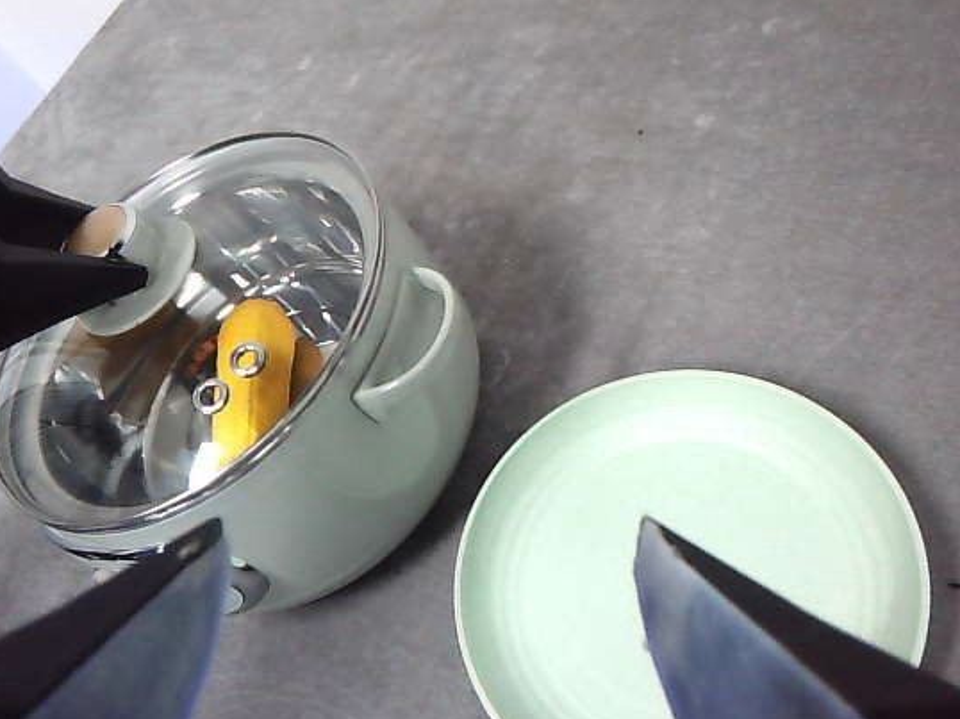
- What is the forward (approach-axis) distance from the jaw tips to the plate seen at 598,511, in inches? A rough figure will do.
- Still 9 inches.
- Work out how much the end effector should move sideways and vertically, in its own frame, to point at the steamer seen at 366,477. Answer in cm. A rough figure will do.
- Move the gripper 3 centimeters left and 11 centimeters down.
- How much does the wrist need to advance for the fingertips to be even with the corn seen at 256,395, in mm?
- Still 270 millimeters.
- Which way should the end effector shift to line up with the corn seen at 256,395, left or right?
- Left, I think.
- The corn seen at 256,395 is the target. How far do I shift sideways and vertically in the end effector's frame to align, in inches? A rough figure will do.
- To center the corn seen at 256,395 on the tool axis, the gripper moves 4 inches left and 3 inches down.
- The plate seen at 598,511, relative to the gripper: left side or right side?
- Going by the photo, right.
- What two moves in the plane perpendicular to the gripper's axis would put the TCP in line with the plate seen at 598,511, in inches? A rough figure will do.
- To line the gripper up with the plate seen at 598,511 in its own frame, it should move 3 inches right and 5 inches down.
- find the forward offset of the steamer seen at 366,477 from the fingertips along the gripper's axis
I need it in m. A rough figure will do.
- That'd be 0.22 meters.
